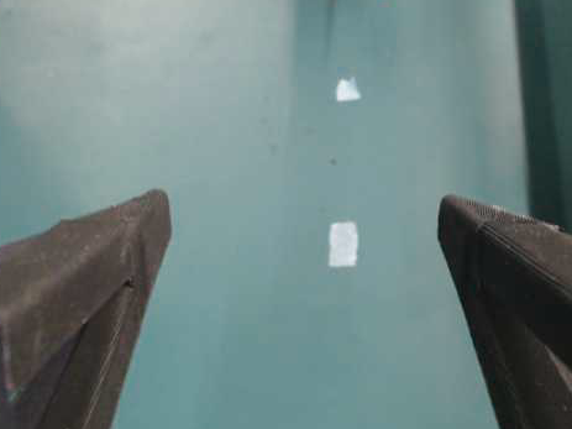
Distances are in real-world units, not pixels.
Based on this photo, what's the distance between the spot at <200, 203> and the spot at <110, 158>? Round it. Approx. 4 centimeters
Please determine whether the spot at <431, 365> is closer to the camera than the spot at <545, 412>. (Y/N) N
Let me check the distance from the spot at <431, 365> to the spot at <66, 189>. Round it. Approx. 15 centimeters
